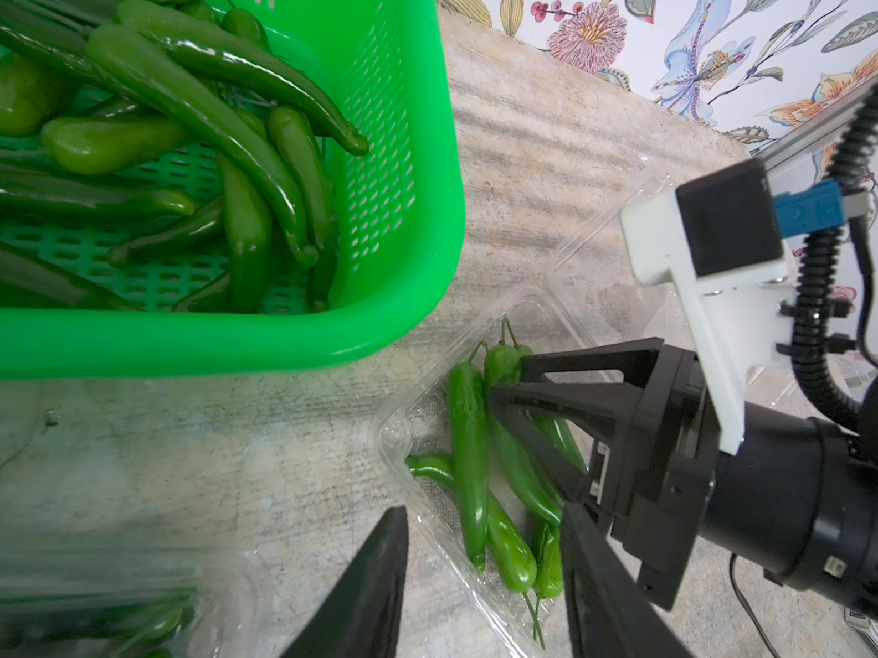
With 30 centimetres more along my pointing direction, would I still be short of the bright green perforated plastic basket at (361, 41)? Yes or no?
no

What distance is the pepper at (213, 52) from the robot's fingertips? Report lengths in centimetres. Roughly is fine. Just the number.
20

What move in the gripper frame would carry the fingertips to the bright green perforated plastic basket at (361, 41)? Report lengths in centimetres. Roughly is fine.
8 to the left, then 13 up, then 21 forward

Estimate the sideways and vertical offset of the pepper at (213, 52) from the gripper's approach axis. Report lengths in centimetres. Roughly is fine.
12 to the left, then 11 up

